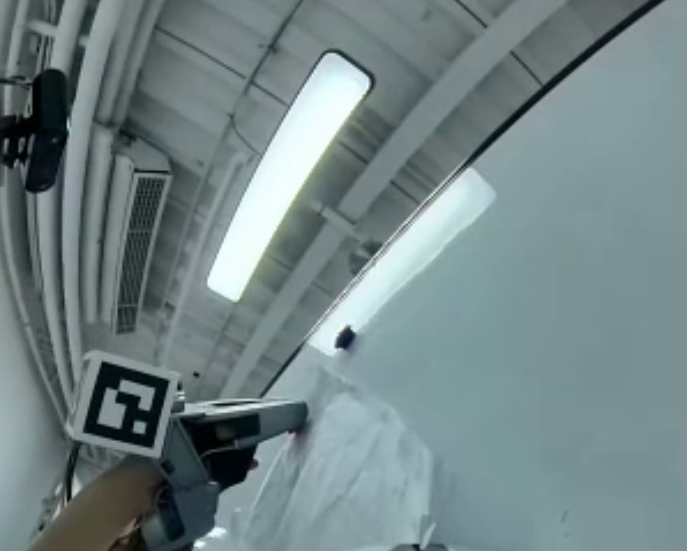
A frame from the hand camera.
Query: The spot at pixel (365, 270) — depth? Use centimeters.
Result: 46.9
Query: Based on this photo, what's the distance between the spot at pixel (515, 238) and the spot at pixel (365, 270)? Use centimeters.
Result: 29.4
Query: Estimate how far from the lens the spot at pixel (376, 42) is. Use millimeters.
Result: 1336
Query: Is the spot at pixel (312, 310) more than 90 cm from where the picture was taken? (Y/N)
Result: Y
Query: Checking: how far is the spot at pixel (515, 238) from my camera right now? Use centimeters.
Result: 18.3
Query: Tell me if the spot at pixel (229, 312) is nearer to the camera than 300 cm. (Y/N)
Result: Y
